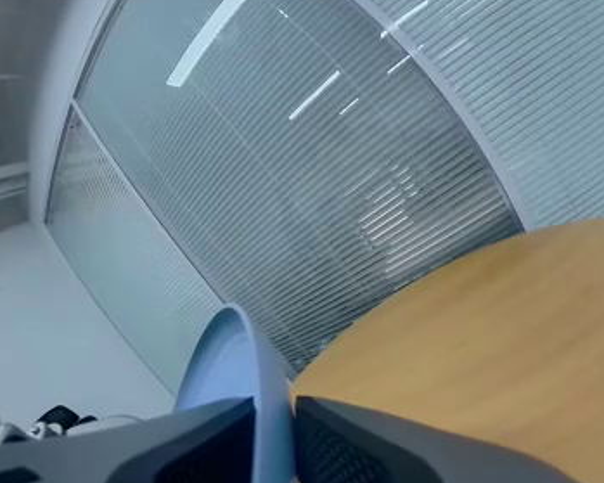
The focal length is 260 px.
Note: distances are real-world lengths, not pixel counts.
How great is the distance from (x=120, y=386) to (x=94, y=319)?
1.748ft

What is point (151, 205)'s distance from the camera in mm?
1071

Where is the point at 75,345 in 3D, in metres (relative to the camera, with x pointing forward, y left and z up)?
(1.407, 1.630, -0.707)

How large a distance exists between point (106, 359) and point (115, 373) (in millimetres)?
119

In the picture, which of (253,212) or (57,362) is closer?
(253,212)

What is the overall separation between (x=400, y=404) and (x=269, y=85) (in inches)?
35.08

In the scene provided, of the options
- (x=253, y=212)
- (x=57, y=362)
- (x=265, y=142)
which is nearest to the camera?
(x=265, y=142)

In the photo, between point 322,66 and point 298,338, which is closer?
point 322,66

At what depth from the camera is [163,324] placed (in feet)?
4.330

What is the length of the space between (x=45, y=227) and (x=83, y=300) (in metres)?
0.674

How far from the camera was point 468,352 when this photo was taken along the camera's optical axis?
0.372 meters

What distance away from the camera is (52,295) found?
57.43 inches

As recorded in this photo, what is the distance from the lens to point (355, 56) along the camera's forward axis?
2.179ft

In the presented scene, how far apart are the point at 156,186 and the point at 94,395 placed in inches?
62.61

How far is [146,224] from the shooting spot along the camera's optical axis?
111.0 centimetres

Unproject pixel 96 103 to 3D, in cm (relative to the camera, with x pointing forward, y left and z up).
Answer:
(99.5, 97.0, 69.6)

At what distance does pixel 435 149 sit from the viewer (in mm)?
683

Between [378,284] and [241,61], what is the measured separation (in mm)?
860

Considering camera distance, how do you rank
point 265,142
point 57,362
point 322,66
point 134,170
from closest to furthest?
point 322,66 → point 265,142 → point 134,170 → point 57,362

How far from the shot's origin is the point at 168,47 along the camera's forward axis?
2.657 ft

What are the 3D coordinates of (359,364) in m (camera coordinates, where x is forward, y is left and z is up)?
(0.563, -0.136, -0.284)

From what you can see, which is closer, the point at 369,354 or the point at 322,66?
the point at 369,354

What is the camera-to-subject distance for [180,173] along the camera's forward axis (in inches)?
38.15
